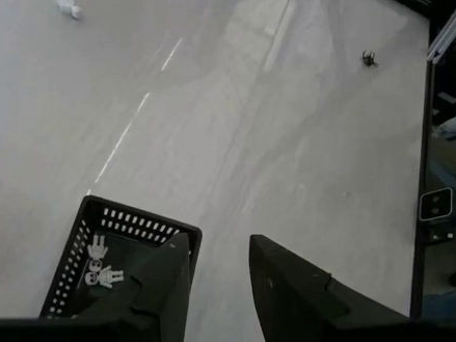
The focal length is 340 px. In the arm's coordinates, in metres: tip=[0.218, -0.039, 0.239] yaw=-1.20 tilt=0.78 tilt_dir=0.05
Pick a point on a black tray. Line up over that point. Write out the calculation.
Black tray: pixel (135, 229)
Going straight down, the gripper lands at: (126, 299)
Gap right in the image ≈ 0.001 m
Gap up in the image ≈ 0.064 m
Image right, in the arm's axes = (cos(yaw), sin(yaw)) = (cos(-1.20), sin(-1.20)) = (0.362, -0.932)
Image up, in the arm's axes = (-sin(yaw), cos(yaw)) = (0.932, 0.362)
Move = gap right × image right + gap up × image up = 0.001 × (0.362, -0.932) + 0.064 × (0.932, 0.362) = (0.060, 0.022) m
Goal = tip + move = (0.218, -0.039) + (0.060, 0.022) = (0.278, -0.017) m
Distance to move = √(0.060² + 0.022²) = 0.064 m
Lined up before the move (within 0.02 m)? 0.064 ≥ 0.02, so no
